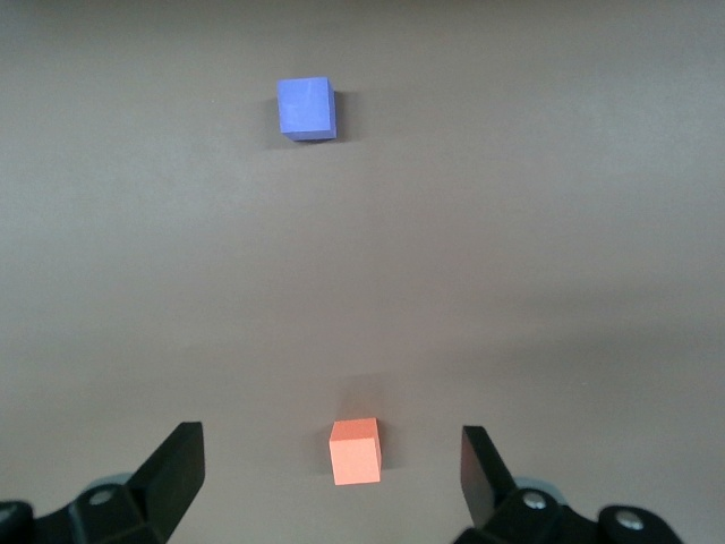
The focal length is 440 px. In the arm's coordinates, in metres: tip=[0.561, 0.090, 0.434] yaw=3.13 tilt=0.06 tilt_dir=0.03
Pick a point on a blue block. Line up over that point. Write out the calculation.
Blue block: at (306, 99)
Spot straight below the gripper: (374, 279)
Gap right in the image ≈ -0.076 m
Gap up in the image ≈ 0.221 m
Image right, in the arm's axes = (cos(yaw), sin(yaw)) = (cos(3.13), sin(3.13)) = (-1.000, 0.012)
Image up, in the arm's axes = (-sin(yaw), cos(yaw)) = (-0.012, -1.000)
Move = gap right × image right + gap up × image up = -0.076 × (-1.000, 0.012) + 0.221 × (-0.012, -1.000) = (0.073, -0.222) m
New position = tip + move = (0.561, 0.090) + (0.073, -0.222) = (0.634, -0.132) m
Distance to move = √(0.073² + (-0.222)²) = 0.234 m
Lined up before the move (within 0.02 m)? 0.234 ≥ 0.02, so no
